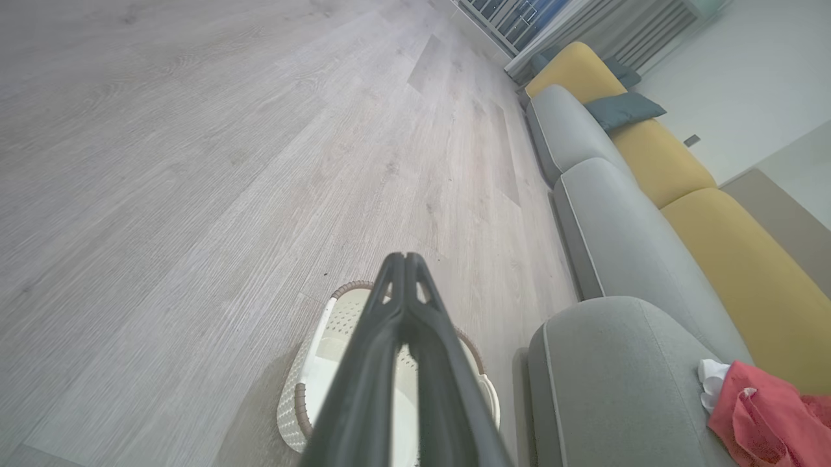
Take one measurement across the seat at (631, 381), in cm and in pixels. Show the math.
True size ≈ 33.2 cm
Opposite edges: (528, 381), (698, 381)
Apparent size = 698 − 528 = 170 px
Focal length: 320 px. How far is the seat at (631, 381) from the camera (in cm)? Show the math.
Depth = focal length × true size / apparent size = 320 × 33.2 / 170 = 62.5 cm
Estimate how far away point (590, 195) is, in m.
1.587
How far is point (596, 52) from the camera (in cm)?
347.3
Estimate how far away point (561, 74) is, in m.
2.808
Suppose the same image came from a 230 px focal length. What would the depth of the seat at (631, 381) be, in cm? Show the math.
Depth = focal length × true size / apparent size = 230 × 33.2 / 170 = 44.9 cm
